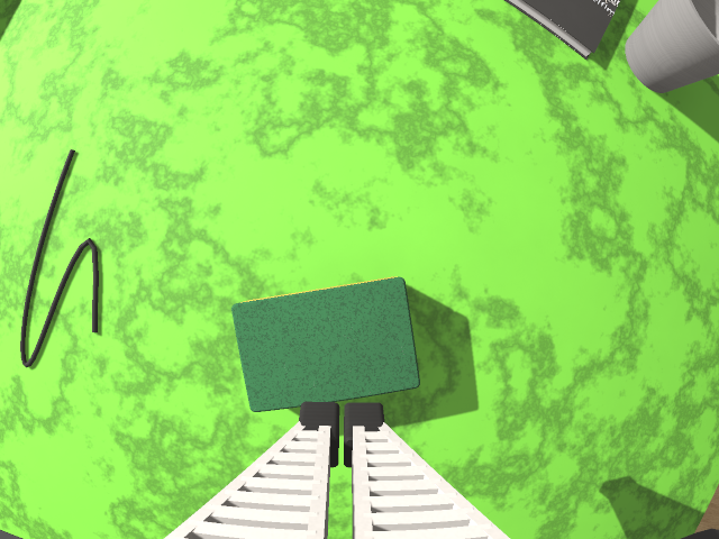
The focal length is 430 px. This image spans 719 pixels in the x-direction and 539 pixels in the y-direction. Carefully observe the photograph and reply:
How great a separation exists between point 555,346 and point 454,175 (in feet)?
0.413

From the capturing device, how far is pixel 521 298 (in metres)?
0.257

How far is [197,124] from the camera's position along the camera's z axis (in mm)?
251

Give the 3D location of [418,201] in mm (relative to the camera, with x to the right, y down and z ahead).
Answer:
(35, -40, 255)

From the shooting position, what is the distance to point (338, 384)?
0.707 ft

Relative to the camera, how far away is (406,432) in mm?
253

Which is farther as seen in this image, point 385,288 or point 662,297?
point 662,297

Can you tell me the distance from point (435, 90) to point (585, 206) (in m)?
0.124

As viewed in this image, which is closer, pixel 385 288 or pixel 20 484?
pixel 385 288

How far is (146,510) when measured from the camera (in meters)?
0.245

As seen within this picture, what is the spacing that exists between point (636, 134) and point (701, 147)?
0.242ft

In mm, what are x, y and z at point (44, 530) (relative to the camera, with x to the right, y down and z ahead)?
(-252, 213, 240)

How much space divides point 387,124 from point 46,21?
29.2 cm

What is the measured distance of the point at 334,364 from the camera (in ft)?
0.707

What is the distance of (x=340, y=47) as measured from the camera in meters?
0.255

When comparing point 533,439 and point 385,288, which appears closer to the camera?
point 385,288

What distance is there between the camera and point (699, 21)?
17.3 cm
